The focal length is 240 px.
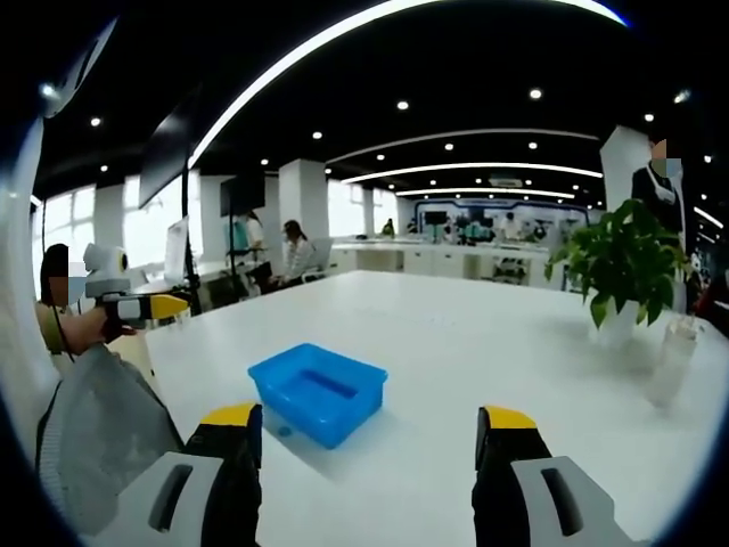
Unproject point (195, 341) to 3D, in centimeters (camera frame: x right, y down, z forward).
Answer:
(-44.2, 12.7, 49.3)

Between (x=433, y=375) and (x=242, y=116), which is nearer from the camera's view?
(x=433, y=375)

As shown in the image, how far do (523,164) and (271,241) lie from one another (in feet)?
16.77

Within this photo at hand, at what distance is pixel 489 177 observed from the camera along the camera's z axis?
451.8 cm

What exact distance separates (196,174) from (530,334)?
15.330 feet

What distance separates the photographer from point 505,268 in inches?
150.70

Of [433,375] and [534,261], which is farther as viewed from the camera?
[534,261]

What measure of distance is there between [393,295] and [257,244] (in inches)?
66.49

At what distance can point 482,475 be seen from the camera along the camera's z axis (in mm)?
83

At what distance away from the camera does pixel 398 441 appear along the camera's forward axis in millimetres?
242

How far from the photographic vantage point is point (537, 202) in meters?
4.05

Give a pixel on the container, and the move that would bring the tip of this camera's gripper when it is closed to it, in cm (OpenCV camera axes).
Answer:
[319,391], offset (-7.7, 8.9, 21.3)

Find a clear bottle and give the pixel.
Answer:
[672,359]

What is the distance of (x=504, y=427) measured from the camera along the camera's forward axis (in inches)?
4.12

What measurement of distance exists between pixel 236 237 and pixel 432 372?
1.93 meters

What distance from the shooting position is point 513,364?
37.1 cm

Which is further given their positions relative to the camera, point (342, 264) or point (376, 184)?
point (376, 184)

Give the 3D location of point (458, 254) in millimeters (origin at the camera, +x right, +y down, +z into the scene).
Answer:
(1011, -413, 2519)

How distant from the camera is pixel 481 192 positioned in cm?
474.9
